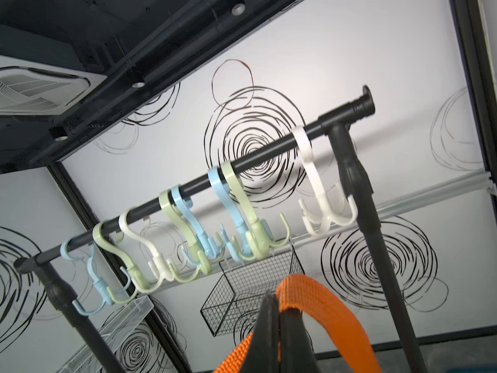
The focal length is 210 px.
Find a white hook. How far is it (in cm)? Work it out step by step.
Pixel: (329, 216)
Edge pixels: (297, 126), (332, 221)
Apparent size = √((332 − 297)² + (221 − 126)²) = 101 px
Actual size ≈ 11.9 cm
Distance from the camera = focal length × actual size / apparent size = 210 × 11.9 / 101 = 24.7 cm
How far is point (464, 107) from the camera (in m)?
0.480
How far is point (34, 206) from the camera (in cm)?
65.8
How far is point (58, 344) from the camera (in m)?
0.609
